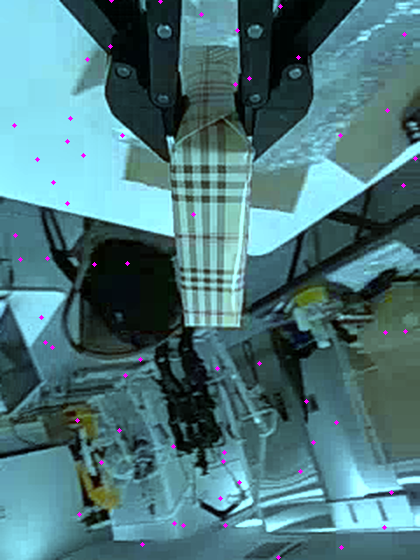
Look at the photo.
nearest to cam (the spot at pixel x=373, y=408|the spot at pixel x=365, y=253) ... The spot at pixel x=365, y=253.
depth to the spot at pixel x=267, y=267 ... 309 cm.
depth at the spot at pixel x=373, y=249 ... 123 cm.
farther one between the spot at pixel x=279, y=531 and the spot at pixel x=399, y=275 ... The spot at pixel x=279, y=531.
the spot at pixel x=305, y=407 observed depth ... 479 cm.
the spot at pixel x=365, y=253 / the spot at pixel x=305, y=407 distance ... 401 cm.
